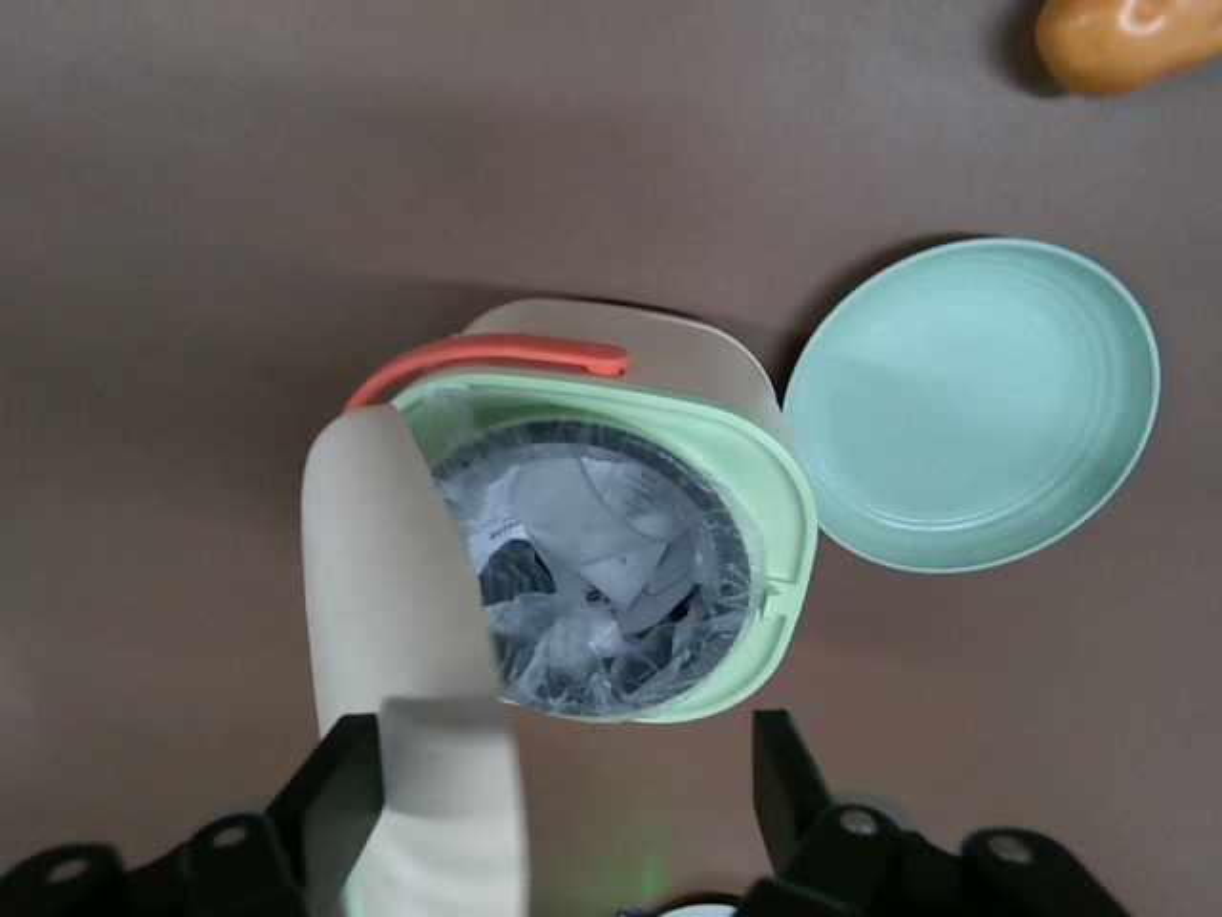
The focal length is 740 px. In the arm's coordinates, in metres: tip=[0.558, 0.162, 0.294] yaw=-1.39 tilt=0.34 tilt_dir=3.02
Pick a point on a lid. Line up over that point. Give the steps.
Lid: at (411, 631)
Going straight down, the gripper lands at: (626, 461)
Error right in the picture ≈ -0.038 m
Error up in the picture ≈ 0.011 m (as if seen from straight overhead; perspective puts the point's pixel below the landing spot)
Picture right, in the arm's axes = (cos(yaw), sin(yaw)) = (cos(-1.39), sin(-1.39)) = (0.180, -0.984)
Picture up, in the arm's axes = (-sin(yaw), cos(yaw)) = (0.984, 0.180)
Move = error right × picture right + error up × picture up = -0.038 × (0.180, -0.984) + 0.011 × (0.984, 0.180) = (0.004, 0.039) m
Goal = tip + move = (0.558, 0.162) + (0.004, 0.039) = (0.562, 0.201) m
Length of the move = √(0.004² + 0.039²) = 0.039 m
Lined up to begin with (within 0.02 m)? 0.039 ≥ 0.02, so no
